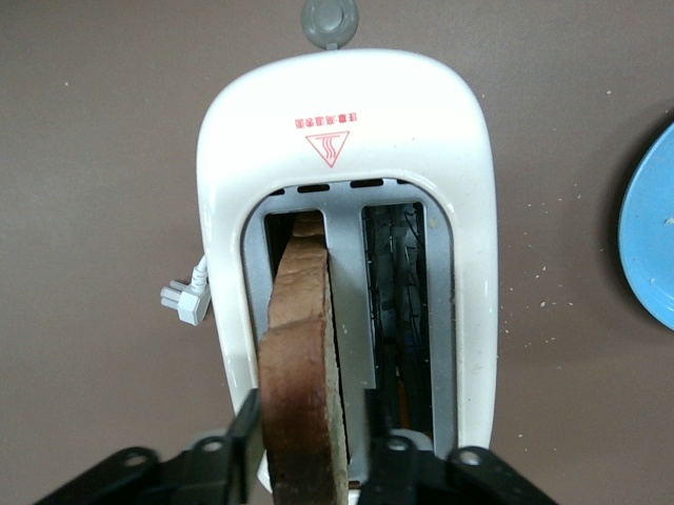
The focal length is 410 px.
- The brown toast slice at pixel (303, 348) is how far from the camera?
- roughly 12.7 cm
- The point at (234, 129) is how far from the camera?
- roughly 15.8 cm
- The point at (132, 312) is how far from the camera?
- roughly 36.4 cm
